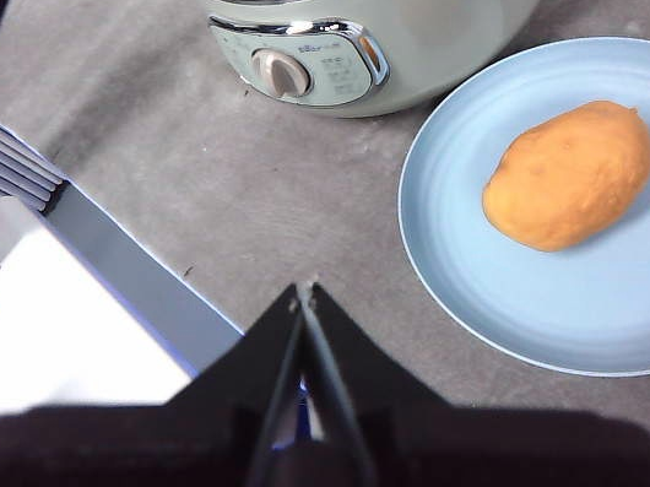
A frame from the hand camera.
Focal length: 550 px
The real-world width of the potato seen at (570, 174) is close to 6.2 cm.
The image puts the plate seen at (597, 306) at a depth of 28.9 cm.
